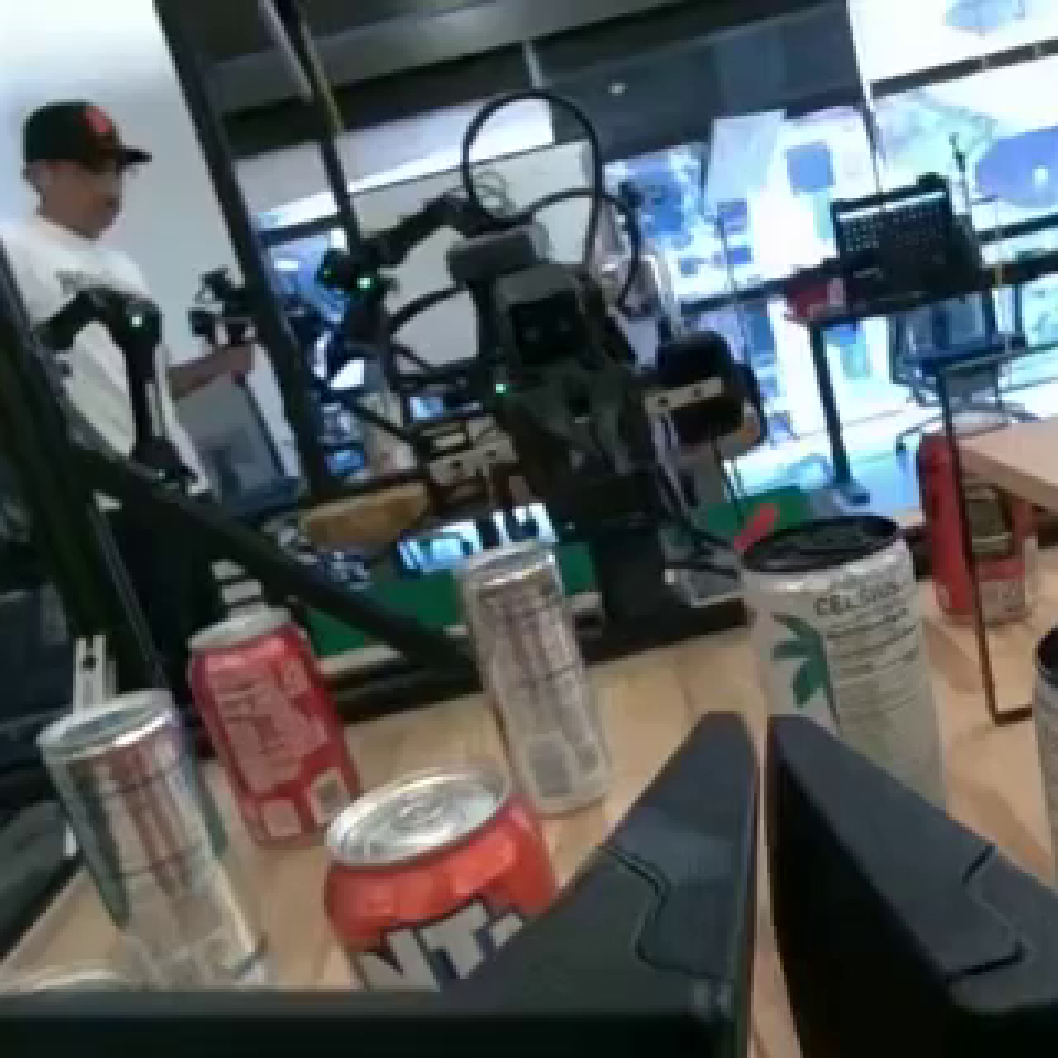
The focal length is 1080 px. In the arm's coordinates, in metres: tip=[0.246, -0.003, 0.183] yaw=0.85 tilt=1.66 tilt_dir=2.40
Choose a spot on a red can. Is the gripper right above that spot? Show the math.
Red can: pixel (441, 877)
Where the gripper would land: below the image
Error right in the image ~ -0.101 m
Error up in the image ~ 0.172 m
Image right, in the arm's axes = (cos(yaw), sin(yaw)) = (cos(0.85), sin(0.85)) = (0.660, 0.751)
Image up, in the arm's axes = (-sin(yaw), cos(yaw)) = (-0.751, 0.660)
Move = error right * image right + error up * image up = -0.101 * (0.660, 0.751) + 0.172 * (-0.751, 0.660) = (-0.196, 0.038) m
Target = tip + move = (0.246, -0.003) + (-0.196, 0.038) = (0.050, 0.035) m
Distance to move = sqrt((-0.196)**2 + 0.038**2) = 0.200 m
Lined up (within 0.02 m)? 0.200 >= 0.02, so no
